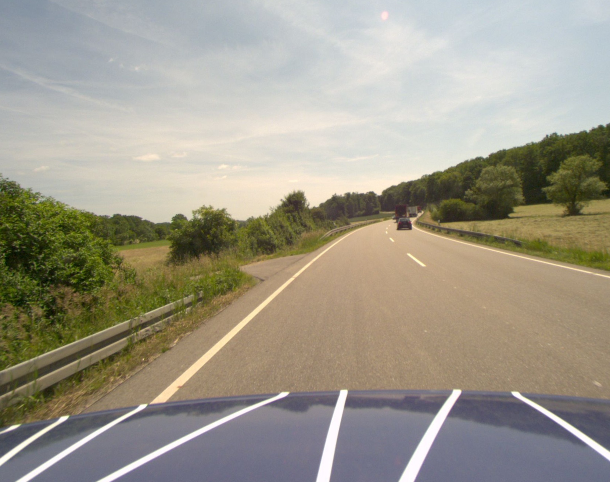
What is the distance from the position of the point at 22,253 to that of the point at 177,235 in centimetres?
1262

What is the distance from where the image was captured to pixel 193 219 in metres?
19.9

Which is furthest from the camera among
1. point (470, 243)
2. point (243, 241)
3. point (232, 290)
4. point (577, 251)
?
point (243, 241)

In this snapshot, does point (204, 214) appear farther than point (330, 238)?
No

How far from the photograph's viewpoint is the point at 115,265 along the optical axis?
10.6 metres

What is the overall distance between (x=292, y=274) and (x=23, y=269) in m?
6.17

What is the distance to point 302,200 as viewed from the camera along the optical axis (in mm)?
37102

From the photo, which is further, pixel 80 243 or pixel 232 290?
pixel 80 243

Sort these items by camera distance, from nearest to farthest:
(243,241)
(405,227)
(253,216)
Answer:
1. (243,241)
2. (253,216)
3. (405,227)

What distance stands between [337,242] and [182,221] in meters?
9.92

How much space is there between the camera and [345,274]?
9930mm

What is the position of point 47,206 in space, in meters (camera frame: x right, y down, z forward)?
(-6.41, -0.91, 9.34)

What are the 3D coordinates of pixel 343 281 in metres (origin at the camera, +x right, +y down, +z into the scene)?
(1.12, 1.08, 9.09)

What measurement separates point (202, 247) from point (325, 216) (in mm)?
35246

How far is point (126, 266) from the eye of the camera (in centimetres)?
1046

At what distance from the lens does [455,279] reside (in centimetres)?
845

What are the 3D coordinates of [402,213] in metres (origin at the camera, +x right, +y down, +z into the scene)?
(21.77, -6.11, 70.73)

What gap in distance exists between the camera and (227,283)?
869 centimetres

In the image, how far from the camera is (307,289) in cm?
826

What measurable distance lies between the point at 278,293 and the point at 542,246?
10454 mm

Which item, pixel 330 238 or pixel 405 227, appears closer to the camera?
pixel 330 238

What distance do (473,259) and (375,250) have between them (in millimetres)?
5400

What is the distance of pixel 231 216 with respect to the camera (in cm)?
2100
